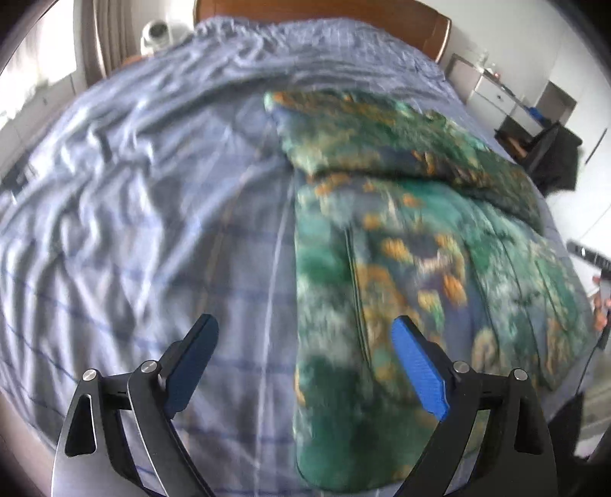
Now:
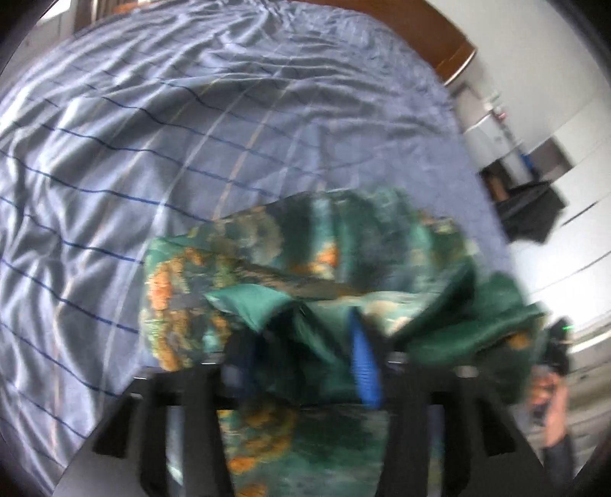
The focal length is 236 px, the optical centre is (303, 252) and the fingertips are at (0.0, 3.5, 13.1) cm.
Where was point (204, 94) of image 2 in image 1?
[238, 85]
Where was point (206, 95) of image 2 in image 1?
[239, 85]
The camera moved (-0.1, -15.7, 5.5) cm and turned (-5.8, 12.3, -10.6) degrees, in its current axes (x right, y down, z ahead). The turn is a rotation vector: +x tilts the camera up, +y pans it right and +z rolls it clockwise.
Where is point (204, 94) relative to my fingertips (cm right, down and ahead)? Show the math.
Match in image 1: (238, 85)
Lens distortion: too large to triangulate
Depth by eye ≈ 20.4 cm
Right of the camera ≈ -11.2 cm
Down from the camera ≈ -17.9 cm
From the fingertips = (right, down, depth) - fingertips = (-11.2, -17.9, 20.4) - (0.0, 3.5, 13.1) = (-11.2, -21.4, 7.3) cm
Would closing now pinch that exact spot? no
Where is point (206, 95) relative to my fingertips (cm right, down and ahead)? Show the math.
Match in image 1: (239, 85)
Lens distortion: too large to triangulate
Depth by eye ≈ 20.5 cm
Right of the camera ≈ -11.0 cm
Down from the camera ≈ -17.6 cm
From the fingertips = (right, down, depth) - fingertips = (-11.0, -17.6, 20.5) - (0.0, 3.5, 13.1) = (-11.0, -21.1, 7.4) cm
Would closing now pinch that exact spot? no
